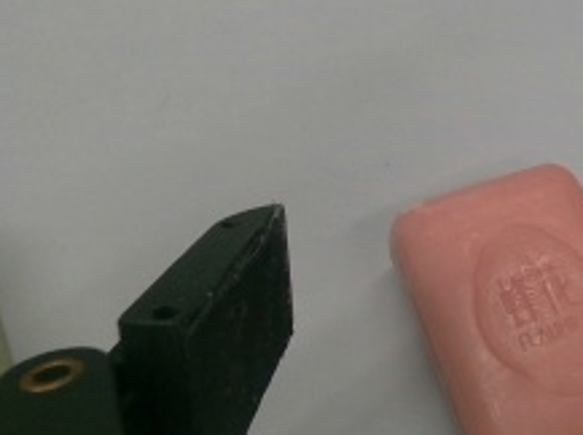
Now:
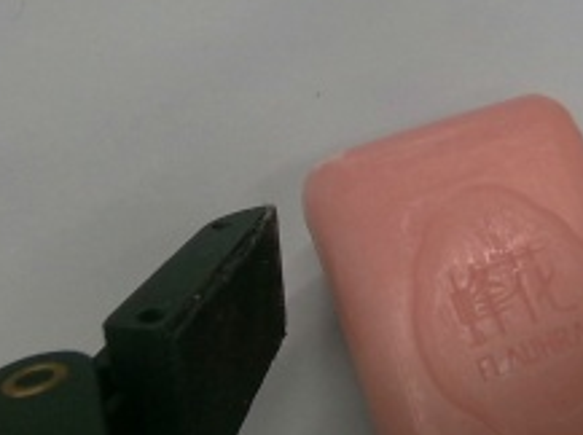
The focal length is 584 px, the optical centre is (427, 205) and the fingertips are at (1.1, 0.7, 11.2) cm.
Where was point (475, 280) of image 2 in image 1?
[515, 286]
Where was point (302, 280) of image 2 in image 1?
[385, 295]
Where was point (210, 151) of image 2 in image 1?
[316, 201]
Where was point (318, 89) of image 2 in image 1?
[385, 160]
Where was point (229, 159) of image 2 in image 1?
[330, 207]
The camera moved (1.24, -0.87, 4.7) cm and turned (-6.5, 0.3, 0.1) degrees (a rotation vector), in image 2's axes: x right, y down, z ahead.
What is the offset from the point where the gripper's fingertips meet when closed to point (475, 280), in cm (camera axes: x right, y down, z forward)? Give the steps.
In image 1: (515, 286)
Lens distortion: small
Without the rotation = (515, 286) rotated by (6.5, -0.3, -0.1) degrees = (511, 219)
Parallax in y = 219 − 280 = -61 px
Pixels from centre = 219 − 205 = 14 px
Depth = (focal length × move down − pixels from centre × move ahead) ÷ parallax = (584 × (-0.87) − 14 × 4.7) ÷ (-61) = (-508.08 − 65.8) ÷ (-61) = -573.88 ÷ (-61) = 9.4 cm
Right of the camera = (x − centre x) × depth ÷ focal length = (475 − 427) × 9.4 ÷ 584 = 0.8 cm
Down from the camera = (y − centre y) × depth ÷ focal length = (280 − 205) × 9.4 ÷ 584 = 1.2 cm
From the fingertips = (right, down, depth) − fingertips = (0.8, 1.2, 9.4) − (1.1, 0.7, 11.2) = (-0.3, 0.5, -1.8) cm
Between the fingers? yes
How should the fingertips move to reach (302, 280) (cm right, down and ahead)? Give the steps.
In image 1: (385, 295)
Lens distortion: small
Without the rotation = (385, 295) rotated by (6.5, -0.3, -0.1) degrees = (382, 228)
Parallax in x = 382 − 302 = 80 px
Pixels from centre = 382 − 427 = -45 px
Depth = (focal length × move right − pixels from centre × move ahead) ÷ parallax = (584 × 1.24 − (-45) × 4.7) ÷ 80 = (724.16 − (-211.5)) ÷ 80 = 935.66 ÷ 80 = 11.7 cm
Right of the camera = (x − centre x) × depth ÷ focal length = (302 − 427) × 11.7 ÷ 584 = -2.5 cm
Down from the camera = (y − centre y) × depth ÷ focal length = (280 − 205) × 11.7 ÷ 584 = 1.5 cm
From the fingertips = (right, down, depth) − fingertips = (-2.5, 1.5, 11.7) − (1.1, 0.7, 11.2) = (-3.6, 0.8, 0.5) cm
Between the fingers? maybe
